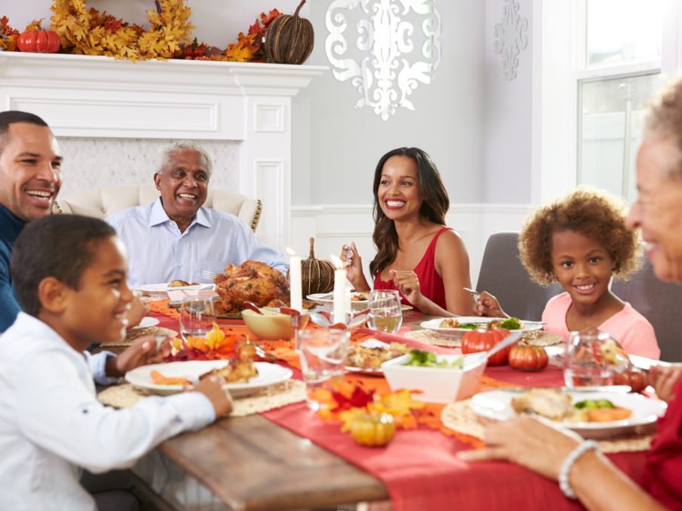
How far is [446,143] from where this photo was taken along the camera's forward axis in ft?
20.7

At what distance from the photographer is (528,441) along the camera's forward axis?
1265 mm

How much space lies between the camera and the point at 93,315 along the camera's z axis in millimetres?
1536

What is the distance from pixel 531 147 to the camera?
583 cm

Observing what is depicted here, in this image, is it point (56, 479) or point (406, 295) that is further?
point (406, 295)

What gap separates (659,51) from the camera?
5.16 metres

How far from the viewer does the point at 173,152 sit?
4118mm

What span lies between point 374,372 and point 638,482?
0.63 metres

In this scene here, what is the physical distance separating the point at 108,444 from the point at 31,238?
43 cm

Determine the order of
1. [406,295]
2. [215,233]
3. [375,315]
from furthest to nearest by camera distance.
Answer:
1. [215,233]
2. [406,295]
3. [375,315]

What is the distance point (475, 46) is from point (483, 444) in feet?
17.6

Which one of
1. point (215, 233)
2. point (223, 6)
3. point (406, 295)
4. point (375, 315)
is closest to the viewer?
point (375, 315)

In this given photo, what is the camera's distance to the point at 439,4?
6.23 meters

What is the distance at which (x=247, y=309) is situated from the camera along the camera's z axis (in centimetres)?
257

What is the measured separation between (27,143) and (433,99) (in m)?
4.30

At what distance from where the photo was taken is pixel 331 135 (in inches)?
235

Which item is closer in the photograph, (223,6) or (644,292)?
(644,292)

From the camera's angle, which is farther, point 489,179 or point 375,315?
point 489,179

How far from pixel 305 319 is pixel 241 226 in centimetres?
226

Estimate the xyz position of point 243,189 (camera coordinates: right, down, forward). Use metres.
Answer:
(-0.60, -0.41, 5.54)

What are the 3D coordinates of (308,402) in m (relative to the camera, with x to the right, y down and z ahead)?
(-0.06, 0.26, 1.57)

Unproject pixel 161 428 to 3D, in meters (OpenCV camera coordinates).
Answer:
(-0.27, 0.26, 1.36)

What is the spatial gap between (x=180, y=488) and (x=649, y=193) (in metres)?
0.89
